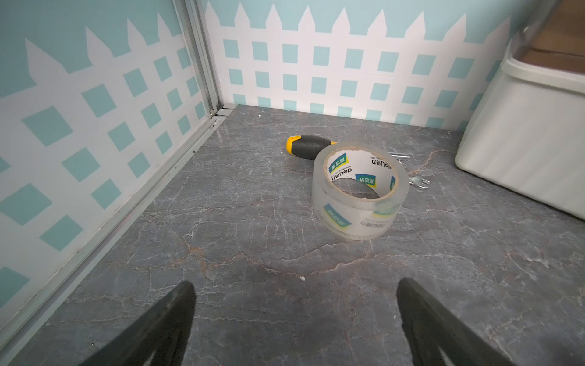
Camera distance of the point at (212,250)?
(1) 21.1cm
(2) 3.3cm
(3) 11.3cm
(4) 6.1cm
1
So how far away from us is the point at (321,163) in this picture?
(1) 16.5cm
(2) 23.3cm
2
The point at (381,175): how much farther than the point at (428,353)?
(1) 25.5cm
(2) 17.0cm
2
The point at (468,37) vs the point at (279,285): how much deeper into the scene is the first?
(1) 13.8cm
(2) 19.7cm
1
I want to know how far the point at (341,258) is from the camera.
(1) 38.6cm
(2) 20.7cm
2
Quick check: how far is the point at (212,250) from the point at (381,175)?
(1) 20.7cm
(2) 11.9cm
1
